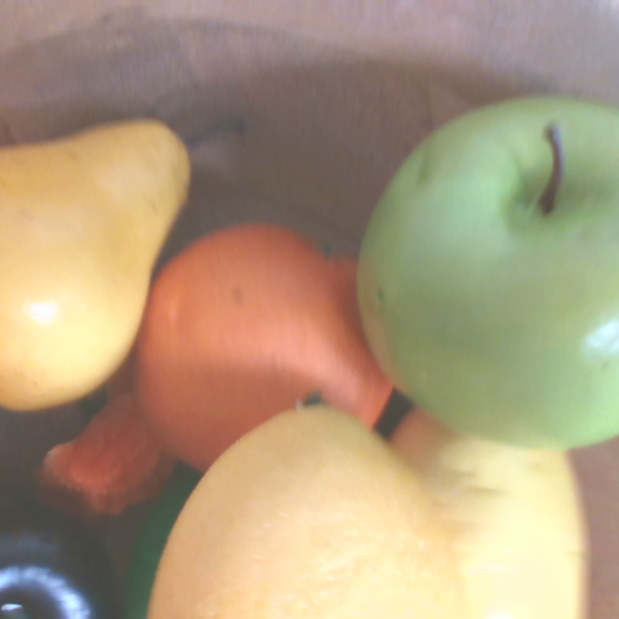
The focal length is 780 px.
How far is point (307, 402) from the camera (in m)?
0.197
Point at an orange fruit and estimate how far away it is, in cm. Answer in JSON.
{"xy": [249, 335], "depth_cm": 20.3}
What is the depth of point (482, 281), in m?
0.170
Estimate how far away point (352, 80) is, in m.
0.226
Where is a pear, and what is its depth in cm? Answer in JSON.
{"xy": [31, 257], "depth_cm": 19.0}
